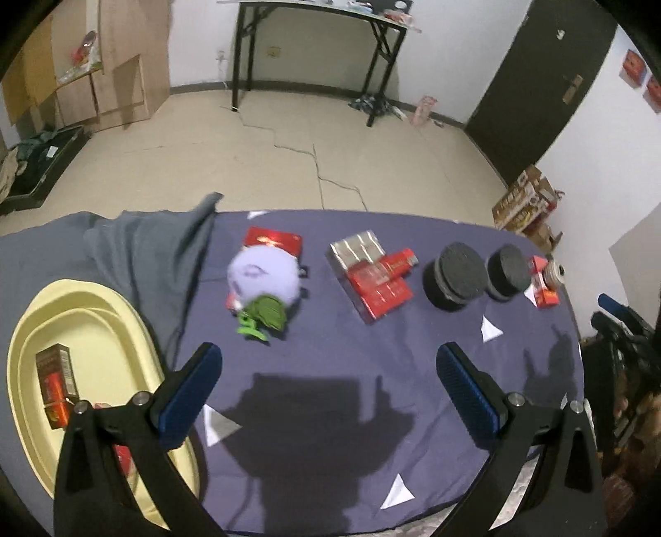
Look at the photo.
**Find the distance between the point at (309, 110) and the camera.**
About 1279 mm from the camera.

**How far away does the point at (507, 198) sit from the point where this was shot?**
1072 mm or so.

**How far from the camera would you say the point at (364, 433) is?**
That's 201 mm.

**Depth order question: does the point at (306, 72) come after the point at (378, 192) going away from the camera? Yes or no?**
Yes.

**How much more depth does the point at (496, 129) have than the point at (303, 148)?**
It's 316 mm farther away.

